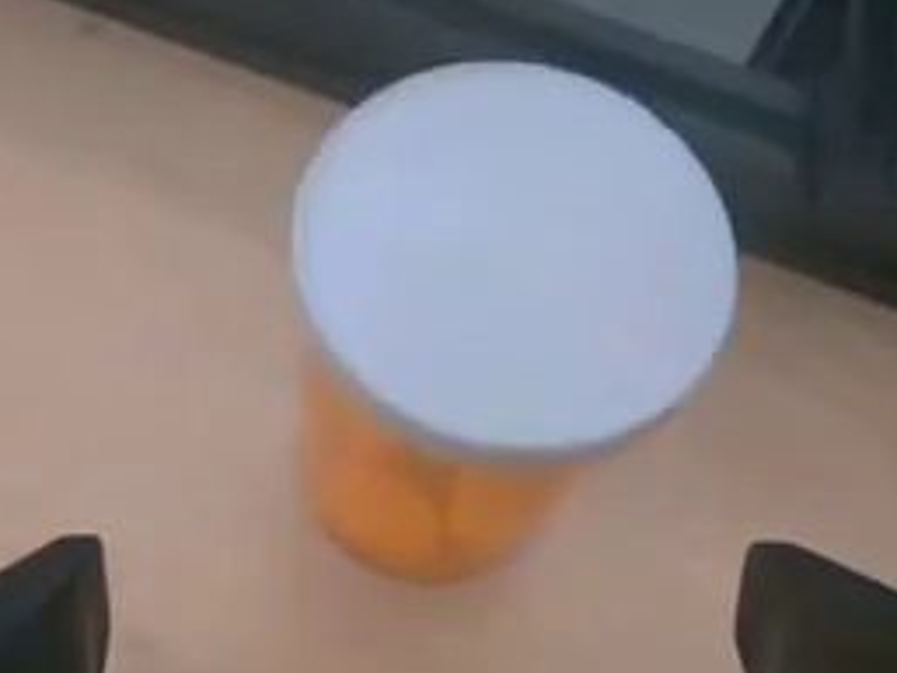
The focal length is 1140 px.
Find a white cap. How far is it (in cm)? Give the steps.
Pixel: (518, 266)
Edges: (294, 261), (734, 261)
Size in the image = 734 - 294 = 440 px
Actual size ≈ 4.4 cm
Depth = focal length × actual size / size in the image = 1140 × 4.4 / 440 = 11.4 cm
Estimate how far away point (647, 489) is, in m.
0.192
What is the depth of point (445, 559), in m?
0.165
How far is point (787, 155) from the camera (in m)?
0.192
